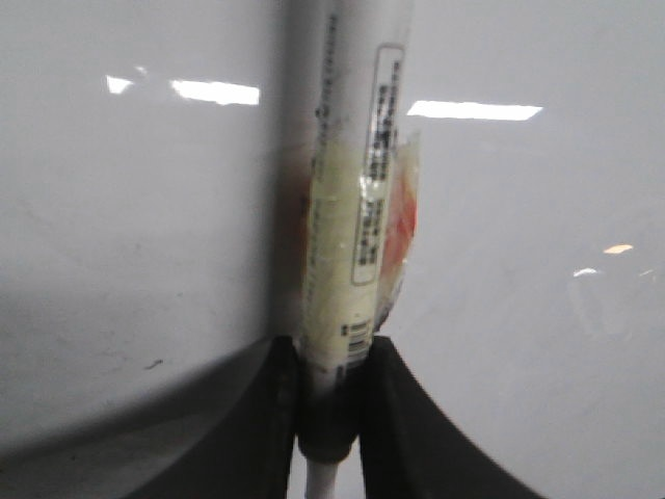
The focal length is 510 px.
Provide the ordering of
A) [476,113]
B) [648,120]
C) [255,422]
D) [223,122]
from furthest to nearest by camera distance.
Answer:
[648,120] > [476,113] > [223,122] > [255,422]

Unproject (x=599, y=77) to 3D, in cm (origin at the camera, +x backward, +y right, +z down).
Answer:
(-14.1, 7.2, -4.1)

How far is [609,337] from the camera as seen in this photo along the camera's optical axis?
7.37 inches

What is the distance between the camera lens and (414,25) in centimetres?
11.2

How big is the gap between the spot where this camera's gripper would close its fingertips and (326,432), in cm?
2.3

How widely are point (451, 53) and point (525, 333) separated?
9.4cm

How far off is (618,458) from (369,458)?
0.181 m

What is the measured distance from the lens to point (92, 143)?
0.302 ft

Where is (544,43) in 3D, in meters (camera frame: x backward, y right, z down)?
(-0.129, 0.053, -0.046)

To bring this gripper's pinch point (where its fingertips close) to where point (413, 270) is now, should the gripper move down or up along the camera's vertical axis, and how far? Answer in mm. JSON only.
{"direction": "up", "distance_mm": 22}

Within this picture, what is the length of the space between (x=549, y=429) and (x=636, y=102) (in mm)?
118

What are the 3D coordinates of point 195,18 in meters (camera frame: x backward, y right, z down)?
(-0.092, -0.024, -0.038)

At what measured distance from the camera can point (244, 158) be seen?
10.5 centimetres

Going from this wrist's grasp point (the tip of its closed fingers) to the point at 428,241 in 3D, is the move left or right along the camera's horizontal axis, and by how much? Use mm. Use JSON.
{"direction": "right", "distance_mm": 26}

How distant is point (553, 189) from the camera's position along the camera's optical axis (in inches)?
5.85

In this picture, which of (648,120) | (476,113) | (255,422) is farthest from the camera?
(648,120)

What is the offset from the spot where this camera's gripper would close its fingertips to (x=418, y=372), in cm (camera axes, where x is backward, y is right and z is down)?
(-3.4, 2.5, 0.9)

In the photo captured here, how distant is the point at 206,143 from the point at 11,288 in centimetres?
4.4

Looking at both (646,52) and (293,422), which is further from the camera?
(646,52)

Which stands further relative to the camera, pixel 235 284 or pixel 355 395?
pixel 235 284

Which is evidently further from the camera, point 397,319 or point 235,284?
point 397,319

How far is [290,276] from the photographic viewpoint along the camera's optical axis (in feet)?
0.393

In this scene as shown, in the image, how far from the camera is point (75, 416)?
0.356 feet

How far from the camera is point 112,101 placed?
0.091 m

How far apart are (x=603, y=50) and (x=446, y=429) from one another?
0.112 metres

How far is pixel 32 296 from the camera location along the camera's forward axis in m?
0.097

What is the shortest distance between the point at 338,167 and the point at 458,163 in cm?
6.2
